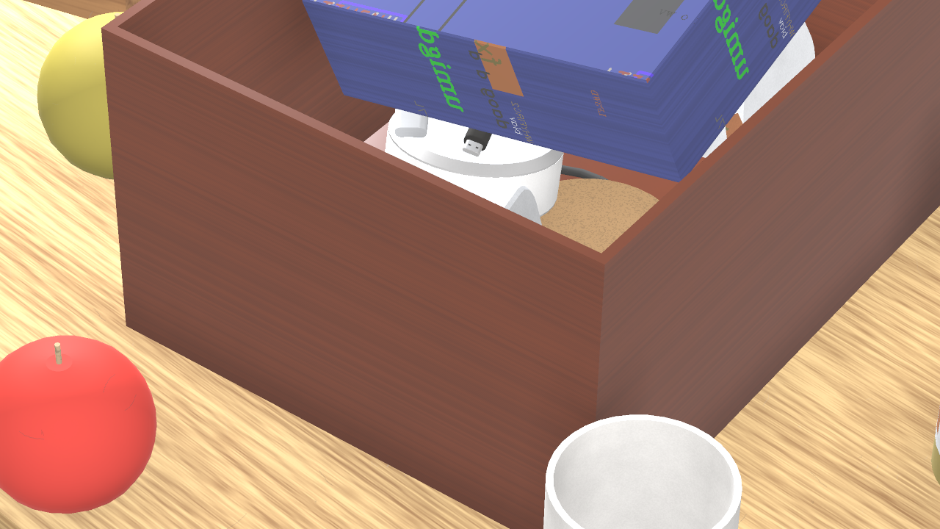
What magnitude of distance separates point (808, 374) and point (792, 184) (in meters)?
0.116

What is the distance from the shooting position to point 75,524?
1.237 m

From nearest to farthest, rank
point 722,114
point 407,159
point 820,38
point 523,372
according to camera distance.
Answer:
point 523,372 < point 722,114 < point 407,159 < point 820,38

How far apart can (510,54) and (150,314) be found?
0.213 metres

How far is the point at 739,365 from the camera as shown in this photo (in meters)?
1.273

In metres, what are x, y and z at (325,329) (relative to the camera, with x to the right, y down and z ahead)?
(-0.063, 0.028, 1.243)

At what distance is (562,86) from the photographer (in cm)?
123.8

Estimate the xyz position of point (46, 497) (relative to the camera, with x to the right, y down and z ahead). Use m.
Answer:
(-0.178, 0.098, 1.207)

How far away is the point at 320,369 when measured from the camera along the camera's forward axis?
1.261 meters

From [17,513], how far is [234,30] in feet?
0.787

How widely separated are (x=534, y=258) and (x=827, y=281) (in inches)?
9.28

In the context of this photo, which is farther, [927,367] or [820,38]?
[820,38]

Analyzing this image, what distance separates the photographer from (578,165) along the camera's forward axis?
1428mm

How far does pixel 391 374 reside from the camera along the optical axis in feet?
4.038

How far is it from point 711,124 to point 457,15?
0.123 metres

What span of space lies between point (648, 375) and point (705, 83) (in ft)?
0.441

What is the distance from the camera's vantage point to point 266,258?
4.072 feet

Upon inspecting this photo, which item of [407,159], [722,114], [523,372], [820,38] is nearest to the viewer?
[523,372]

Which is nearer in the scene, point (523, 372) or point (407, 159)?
point (523, 372)

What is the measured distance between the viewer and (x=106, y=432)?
120.0cm

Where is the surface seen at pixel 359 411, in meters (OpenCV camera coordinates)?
(-0.049, 0.065, 1.260)

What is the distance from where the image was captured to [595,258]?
3.653 feet

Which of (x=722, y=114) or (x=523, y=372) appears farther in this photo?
(x=722, y=114)
